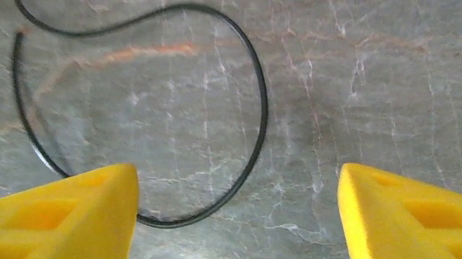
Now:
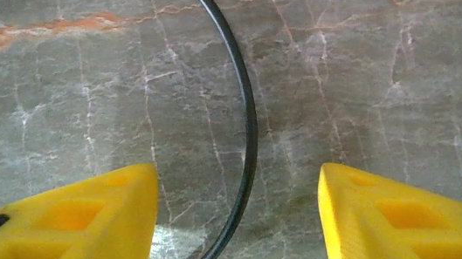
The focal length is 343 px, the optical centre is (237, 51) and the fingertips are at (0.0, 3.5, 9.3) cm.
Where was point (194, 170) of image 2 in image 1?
[228, 138]
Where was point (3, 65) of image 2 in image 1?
[128, 69]
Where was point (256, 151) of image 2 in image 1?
[266, 129]
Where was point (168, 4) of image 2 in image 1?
[223, 40]
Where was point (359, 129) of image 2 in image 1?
[331, 120]
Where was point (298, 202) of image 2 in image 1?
[290, 165]
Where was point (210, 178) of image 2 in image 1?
[238, 144]
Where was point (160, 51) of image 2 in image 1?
[216, 66]
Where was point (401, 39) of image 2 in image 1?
[357, 67]
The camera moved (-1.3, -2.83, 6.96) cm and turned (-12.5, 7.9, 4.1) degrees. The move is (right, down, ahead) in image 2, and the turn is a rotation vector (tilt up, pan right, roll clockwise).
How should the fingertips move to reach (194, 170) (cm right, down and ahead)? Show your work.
In image 1: (228, 138)
Lens distortion: small
Corrected for the turn = (228, 138) rotated by (12.5, -7.9, -4.1) degrees = (185, 64)
Parallax in y = 64 - 170 = -106 px
Pixels from centre = 64 - 51 = 13 px
Depth = (focal length * move down - pixels from centre * move ahead) / parallax = (343 * (-2.83) - 13 * 6.96) / (-106) = (-970.69 - 90.48) / (-106) = -1061.17 / (-106) = 10.0 cm
Right of the camera = (x - centre x) * depth / focal length = (194 - 237) * 10.0 / 343 = -1.3 cm
Down from the camera = (y - centre y) * depth / focal length = (170 - 51) * 10.0 / 343 = 3.5 cm
From the fingertips = (right, down, depth) - fingertips = (-1.3, 3.5, 10.0) - (0.0, 3.5, 9.3) = (-1.3, 0.0, 0.7) cm
If I closed now, would that point be between the fingertips? maybe
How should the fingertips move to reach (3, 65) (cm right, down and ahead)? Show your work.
In image 1: (128, 69)
Lens distortion: small
Corrected for the turn = (128, 69) rotated by (12.5, -7.9, -4.1) degrees = (71, 3)
Parallax in x = 71 - 3 = 68 px
Pixels from centre = 71 - 237 = -166 px
Depth = (focal length * move right - pixels from centre * move ahead) / parallax = (343 * (-1.3) - (-166) * 6.96) / 68 = (-445.9 - (-1155.36)) / 68 = 709.46 / 68 = 10.4 cm
Right of the camera: about -7.2 cm
Down from the camera: about 0.5 cm
From the fingertips = (right, down, depth) - fingertips = (-7.2, 0.5, 10.4) - (0.0, 3.5, 9.3) = (-7.2, -3.0, 1.1) cm
If I closed now, would that point be between the fingertips? no
